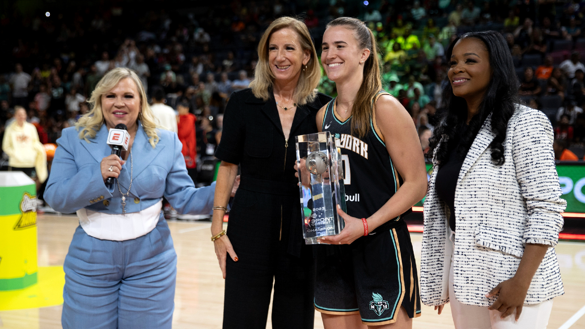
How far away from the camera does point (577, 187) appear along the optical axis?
5965 millimetres

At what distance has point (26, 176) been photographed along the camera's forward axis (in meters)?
4.61

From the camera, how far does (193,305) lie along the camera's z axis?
3906 mm

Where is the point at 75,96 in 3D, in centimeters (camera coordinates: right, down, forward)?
(-567, -177, 1291)

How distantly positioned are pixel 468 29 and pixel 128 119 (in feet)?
31.9

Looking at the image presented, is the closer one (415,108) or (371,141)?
(371,141)

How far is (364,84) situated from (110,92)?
1.17 meters

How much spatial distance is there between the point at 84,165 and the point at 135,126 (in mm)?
313

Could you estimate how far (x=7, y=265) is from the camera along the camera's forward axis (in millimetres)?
4316

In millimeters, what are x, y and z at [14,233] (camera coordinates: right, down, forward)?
(-2434, 603, 4340)

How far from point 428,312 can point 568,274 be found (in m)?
1.74

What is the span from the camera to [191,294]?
4.18 m

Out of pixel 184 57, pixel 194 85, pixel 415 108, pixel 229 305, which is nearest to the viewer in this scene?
pixel 229 305

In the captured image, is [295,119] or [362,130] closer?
[362,130]

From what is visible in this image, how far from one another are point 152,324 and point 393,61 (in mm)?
9500

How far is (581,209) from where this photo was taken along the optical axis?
5.97 meters

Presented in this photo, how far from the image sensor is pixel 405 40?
11.2 meters

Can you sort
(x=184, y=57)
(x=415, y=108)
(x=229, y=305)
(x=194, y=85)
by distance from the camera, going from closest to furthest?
(x=229, y=305) → (x=415, y=108) → (x=194, y=85) → (x=184, y=57)

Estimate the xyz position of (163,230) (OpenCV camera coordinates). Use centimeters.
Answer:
(-62, 31, 236)

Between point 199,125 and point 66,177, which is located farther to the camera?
point 199,125

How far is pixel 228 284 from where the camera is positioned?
2.10 metres

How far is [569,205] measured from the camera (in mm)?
6027

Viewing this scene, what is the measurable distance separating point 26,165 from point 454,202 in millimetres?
8292
